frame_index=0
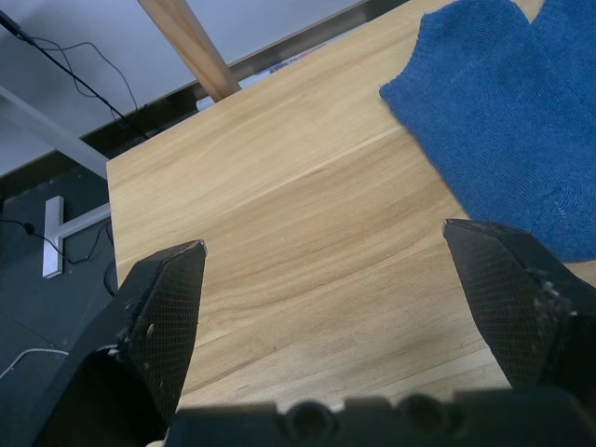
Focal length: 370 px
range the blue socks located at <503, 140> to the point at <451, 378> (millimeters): 148
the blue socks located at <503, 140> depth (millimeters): 229
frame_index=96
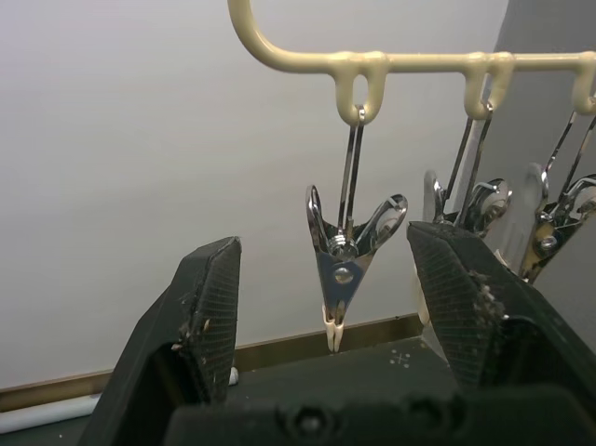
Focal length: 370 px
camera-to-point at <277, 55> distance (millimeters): 130
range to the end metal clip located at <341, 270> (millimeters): 154
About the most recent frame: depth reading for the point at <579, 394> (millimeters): 62
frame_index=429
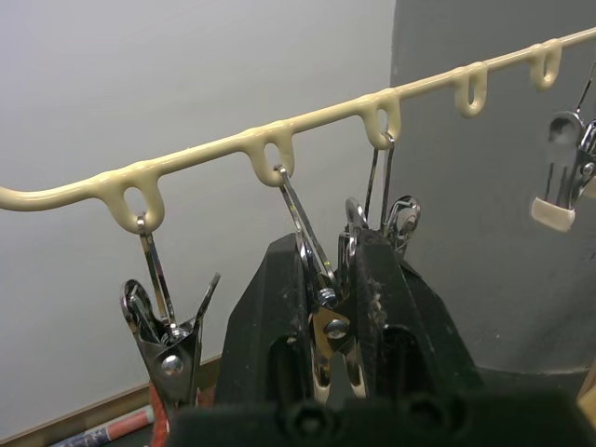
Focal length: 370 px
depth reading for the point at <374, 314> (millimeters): 69
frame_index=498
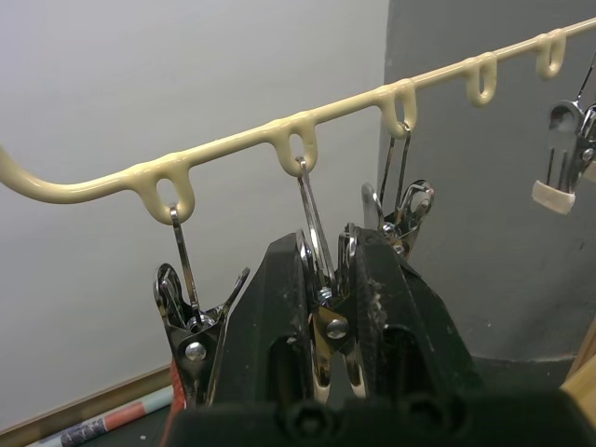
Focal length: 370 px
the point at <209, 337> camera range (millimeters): 100
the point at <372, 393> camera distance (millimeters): 67
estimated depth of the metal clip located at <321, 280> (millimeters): 99
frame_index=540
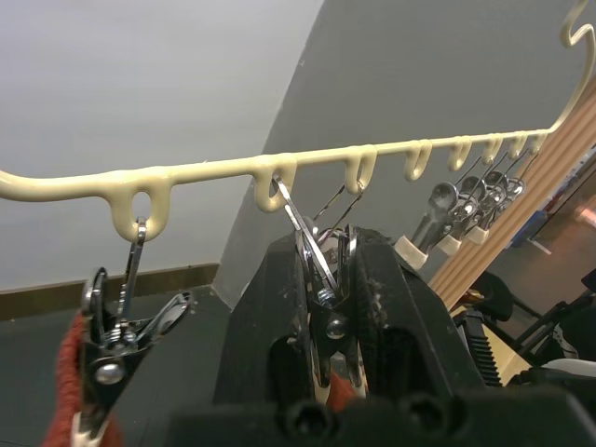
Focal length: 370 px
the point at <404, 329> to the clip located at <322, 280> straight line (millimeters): 29
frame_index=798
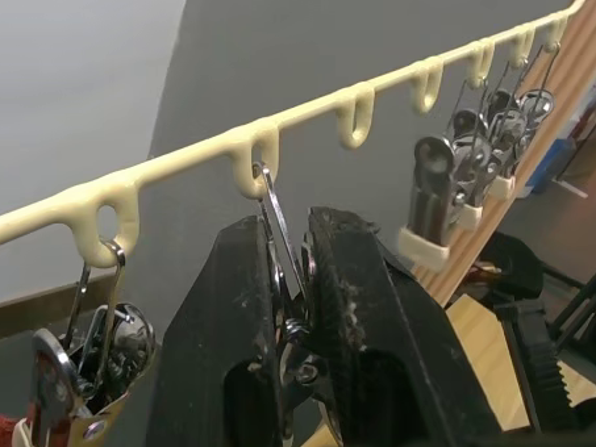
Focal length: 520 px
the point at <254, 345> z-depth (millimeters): 66
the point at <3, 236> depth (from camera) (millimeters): 78
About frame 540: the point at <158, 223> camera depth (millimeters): 104
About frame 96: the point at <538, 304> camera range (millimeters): 64
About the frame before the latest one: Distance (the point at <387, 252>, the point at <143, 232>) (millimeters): 67
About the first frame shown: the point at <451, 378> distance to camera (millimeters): 185
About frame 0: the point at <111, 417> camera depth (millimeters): 64
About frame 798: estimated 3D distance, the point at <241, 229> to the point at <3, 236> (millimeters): 39
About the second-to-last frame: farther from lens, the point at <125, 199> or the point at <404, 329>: point at <125, 199>
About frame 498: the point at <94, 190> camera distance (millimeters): 98
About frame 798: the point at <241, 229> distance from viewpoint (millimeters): 93
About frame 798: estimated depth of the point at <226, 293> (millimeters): 74
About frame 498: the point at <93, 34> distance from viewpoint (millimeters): 645
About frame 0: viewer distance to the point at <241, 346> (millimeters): 235
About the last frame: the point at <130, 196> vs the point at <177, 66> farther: point at <177, 66>
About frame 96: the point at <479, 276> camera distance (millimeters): 70
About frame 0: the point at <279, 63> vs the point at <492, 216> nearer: point at <492, 216>
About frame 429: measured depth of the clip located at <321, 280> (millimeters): 97
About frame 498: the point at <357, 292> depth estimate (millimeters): 81
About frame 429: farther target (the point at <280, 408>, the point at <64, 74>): point at <64, 74>
